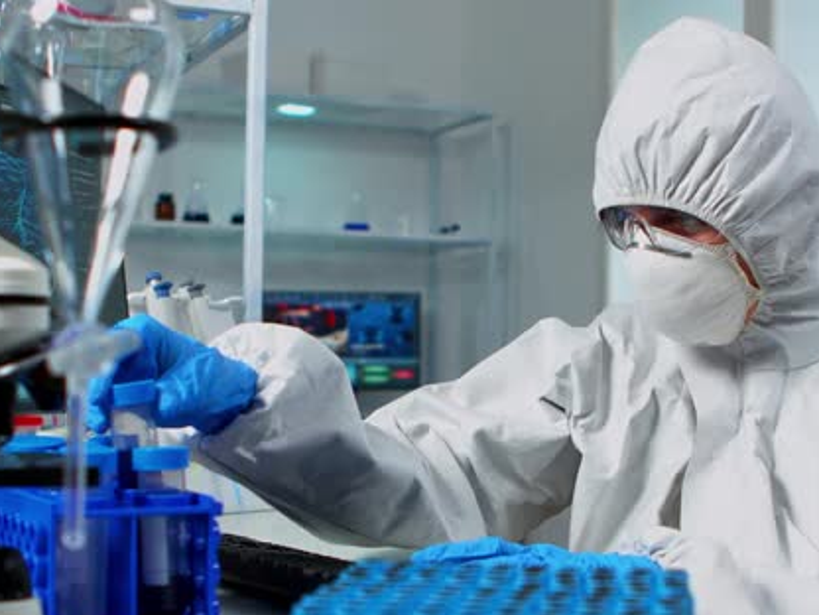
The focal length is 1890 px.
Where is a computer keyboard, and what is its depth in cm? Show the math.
Pixel: (274, 568)
Opposite edges: (221, 560), (335, 578)
Size in pixels = √((335 - 221)² + (578 - 560)²) = 115 px
Real size ≈ 10.3 cm
Depth = focal length × real size / size in pixels = 1890 × 10.3 / 115 = 169.3 cm
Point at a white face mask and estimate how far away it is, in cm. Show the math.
Pixel: (693, 294)
Opposite edges: (630, 274), (747, 310)
Size in pixels = √((747 - 630)² + (310 - 274)²) = 122 px
Real size ≈ 13.2 cm
Depth = focal length × real size / size in pixels = 1890 × 13.2 / 122 = 204.5 cm
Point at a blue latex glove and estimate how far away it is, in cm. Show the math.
Pixel: (524, 554)
Opposite edges: (414, 552), (656, 564)
Size in pixels = √((656 - 414)² + (564 - 552)²) = 242 px
Real size ≈ 20.9 cm
Depth = focal length × real size / size in pixels = 1890 × 20.9 / 242 = 163.2 cm
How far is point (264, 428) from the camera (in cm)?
195.2
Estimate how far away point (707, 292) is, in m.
2.05
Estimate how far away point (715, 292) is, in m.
2.05
